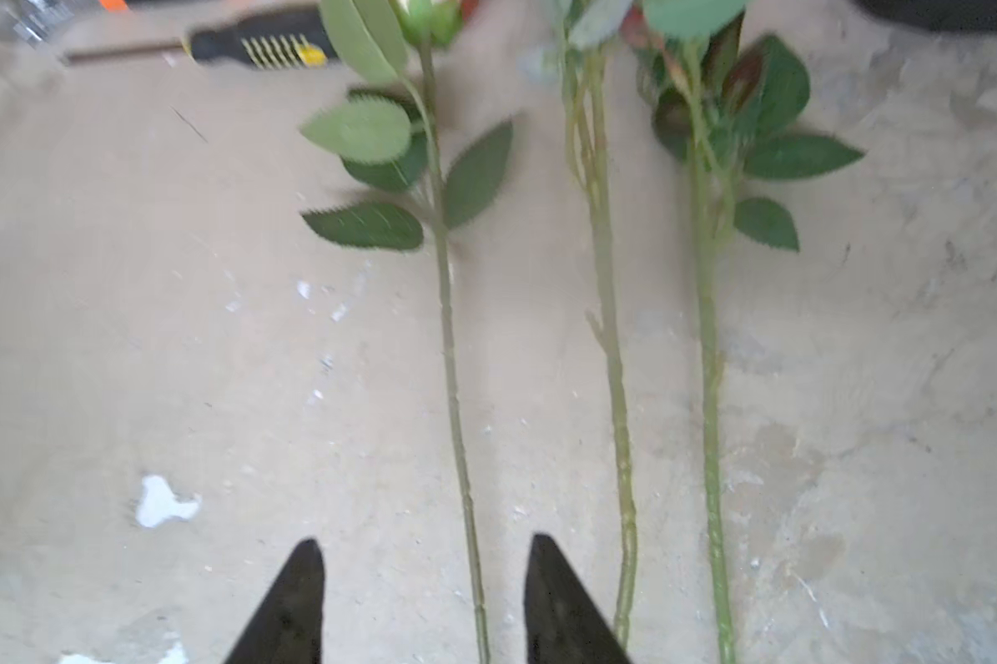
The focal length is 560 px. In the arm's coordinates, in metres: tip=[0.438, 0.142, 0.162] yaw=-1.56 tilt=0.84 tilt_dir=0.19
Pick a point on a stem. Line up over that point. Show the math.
Stem: pixel (435, 175)
Going straight down, the gripper lands at: (488, 515)
Error right in the image: about -0.018 m
Error up in the image: about 0.132 m
Image right, in the arm's axes = (cos(yaw), sin(yaw)) = (cos(-1.56), sin(-1.56)) = (0.011, -1.000)
Image up, in the arm's axes = (-sin(yaw), cos(yaw)) = (1.000, 0.011)
Move = error right * image right + error up * image up = -0.018 * (0.011, -1.000) + 0.132 * (1.000, 0.011) = (0.132, 0.019) m
Goal = tip + move = (0.438, 0.142) + (0.132, 0.019) = (0.570, 0.161) m
Length of the move = sqrt(0.132^2 + 0.019^2) = 0.133 m
Already lined up (within 0.02 m)? 0.133 >= 0.02, so no
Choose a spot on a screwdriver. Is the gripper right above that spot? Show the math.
Screwdriver: pixel (274, 39)
Going straight down, the gripper lands at: (488, 515)
Error right in the image: about -0.103 m
Error up in the image: about 0.212 m
Image right, in the arm's axes = (cos(yaw), sin(yaw)) = (cos(-1.56), sin(-1.56)) = (0.011, -1.000)
Image up, in the arm's axes = (-sin(yaw), cos(yaw)) = (1.000, 0.011)
Move = error right * image right + error up * image up = -0.103 * (0.011, -1.000) + 0.212 * (1.000, 0.011) = (0.211, 0.105) m
Goal = tip + move = (0.438, 0.142) + (0.211, 0.105) = (0.649, 0.247) m
Length of the move = sqrt(0.211^2 + 0.105^2) = 0.236 m
Lined up (within 0.02 m)? 0.236 >= 0.02, so no
